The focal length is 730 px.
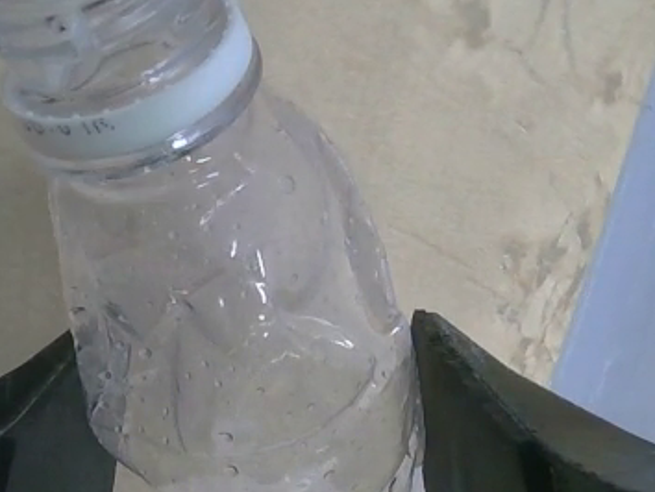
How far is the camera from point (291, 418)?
11.8cm

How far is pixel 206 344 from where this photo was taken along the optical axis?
0.11 m

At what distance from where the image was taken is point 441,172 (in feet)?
0.77

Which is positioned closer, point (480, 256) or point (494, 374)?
point (494, 374)

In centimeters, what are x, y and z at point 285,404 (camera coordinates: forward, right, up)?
(11.7, -0.7, -2.5)

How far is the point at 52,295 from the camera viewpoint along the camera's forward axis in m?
0.17

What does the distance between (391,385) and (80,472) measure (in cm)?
5.5

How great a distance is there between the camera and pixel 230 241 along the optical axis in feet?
0.35

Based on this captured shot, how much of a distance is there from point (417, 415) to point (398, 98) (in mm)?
106

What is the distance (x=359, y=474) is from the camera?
13.1 cm

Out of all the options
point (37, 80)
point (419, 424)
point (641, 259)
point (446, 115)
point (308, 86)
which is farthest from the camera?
point (641, 259)

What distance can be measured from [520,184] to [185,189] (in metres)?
0.18

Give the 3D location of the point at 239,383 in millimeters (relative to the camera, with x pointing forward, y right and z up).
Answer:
(112, -14, -21)

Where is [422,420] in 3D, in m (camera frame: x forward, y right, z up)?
(0.133, 0.017, -0.032)

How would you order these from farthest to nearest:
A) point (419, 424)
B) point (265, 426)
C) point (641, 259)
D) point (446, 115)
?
point (641, 259), point (446, 115), point (419, 424), point (265, 426)

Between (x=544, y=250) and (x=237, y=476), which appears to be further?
(x=544, y=250)

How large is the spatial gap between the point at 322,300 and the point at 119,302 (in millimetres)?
32

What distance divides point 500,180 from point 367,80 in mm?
71

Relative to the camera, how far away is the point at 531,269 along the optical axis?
0.913ft

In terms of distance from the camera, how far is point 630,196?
305 millimetres

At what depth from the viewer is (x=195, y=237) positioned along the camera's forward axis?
106mm

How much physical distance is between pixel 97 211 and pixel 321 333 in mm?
40

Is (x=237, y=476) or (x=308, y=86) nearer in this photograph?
(x=237, y=476)
